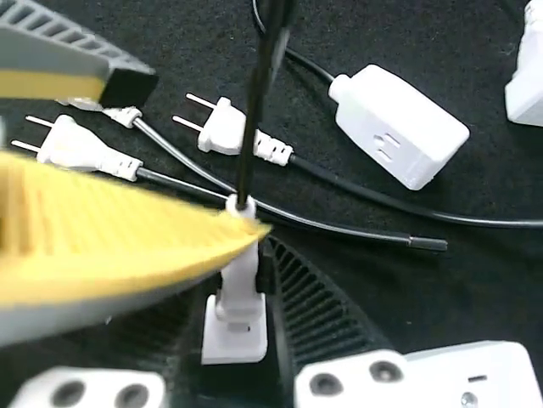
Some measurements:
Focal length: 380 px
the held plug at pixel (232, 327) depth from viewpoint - 0.130 metres
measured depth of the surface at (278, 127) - 0.175 metres
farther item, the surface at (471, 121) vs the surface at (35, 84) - the surface at (471, 121)
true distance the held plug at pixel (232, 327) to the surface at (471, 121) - 0.138 metres
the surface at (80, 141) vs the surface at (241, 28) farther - the surface at (241, 28)
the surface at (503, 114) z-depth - 0.177 metres
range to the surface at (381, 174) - 0.168 metres
